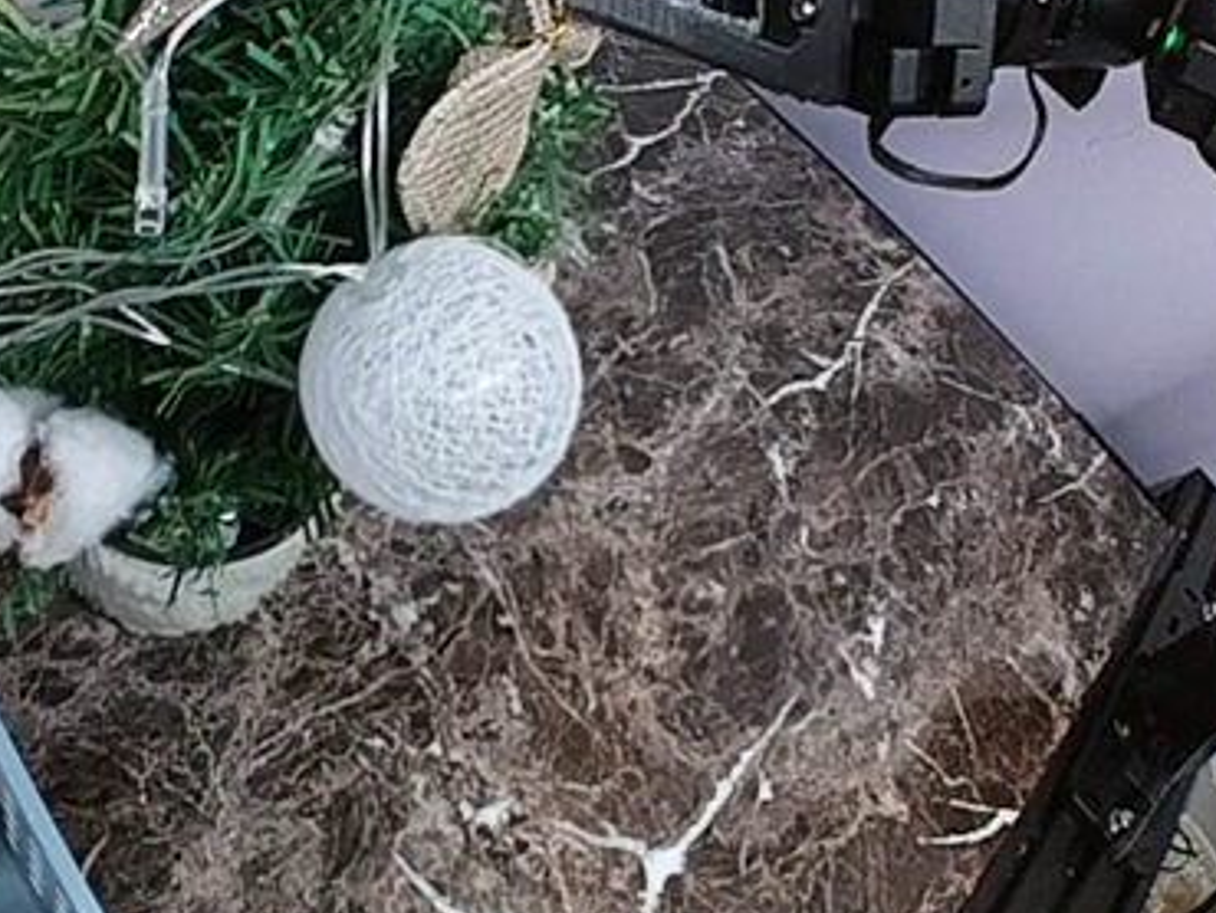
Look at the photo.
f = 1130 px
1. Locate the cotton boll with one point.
(37, 471)
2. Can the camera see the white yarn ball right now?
yes
